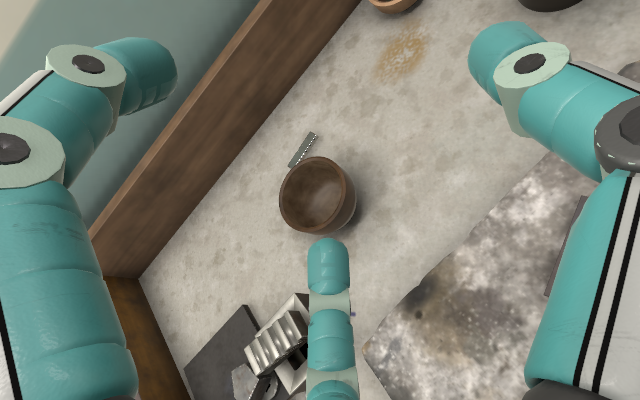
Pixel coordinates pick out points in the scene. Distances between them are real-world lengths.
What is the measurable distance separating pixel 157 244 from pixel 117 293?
7.0 centimetres

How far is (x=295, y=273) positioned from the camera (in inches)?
15.24

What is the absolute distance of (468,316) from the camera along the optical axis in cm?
27.8

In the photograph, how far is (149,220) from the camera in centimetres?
45.4

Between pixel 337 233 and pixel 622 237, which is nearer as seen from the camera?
pixel 622 237

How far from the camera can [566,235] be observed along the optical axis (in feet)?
0.835

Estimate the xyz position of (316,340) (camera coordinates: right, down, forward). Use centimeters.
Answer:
(-0.1, 5.2, 14.6)

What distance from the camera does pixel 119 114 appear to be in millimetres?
102

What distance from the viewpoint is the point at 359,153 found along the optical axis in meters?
0.384

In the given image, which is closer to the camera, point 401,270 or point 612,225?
point 612,225

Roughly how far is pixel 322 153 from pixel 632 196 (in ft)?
1.166

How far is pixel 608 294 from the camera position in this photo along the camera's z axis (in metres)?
0.052

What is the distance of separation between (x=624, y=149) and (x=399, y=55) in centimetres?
35.3

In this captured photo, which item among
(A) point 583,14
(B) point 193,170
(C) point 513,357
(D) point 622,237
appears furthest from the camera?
(B) point 193,170

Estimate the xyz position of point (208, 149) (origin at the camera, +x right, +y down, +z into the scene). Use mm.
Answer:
(-124, -56, 439)

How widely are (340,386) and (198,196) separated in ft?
1.264

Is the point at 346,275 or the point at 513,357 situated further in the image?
the point at 513,357

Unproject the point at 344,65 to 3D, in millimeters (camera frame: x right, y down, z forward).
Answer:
(26, -144, 422)

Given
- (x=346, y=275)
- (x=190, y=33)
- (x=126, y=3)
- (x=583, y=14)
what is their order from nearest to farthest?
1. (x=346, y=275)
2. (x=583, y=14)
3. (x=126, y=3)
4. (x=190, y=33)

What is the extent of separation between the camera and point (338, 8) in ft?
1.378

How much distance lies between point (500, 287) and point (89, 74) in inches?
10.63

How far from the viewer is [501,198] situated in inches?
12.11

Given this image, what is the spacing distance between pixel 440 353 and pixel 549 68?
24.2 cm
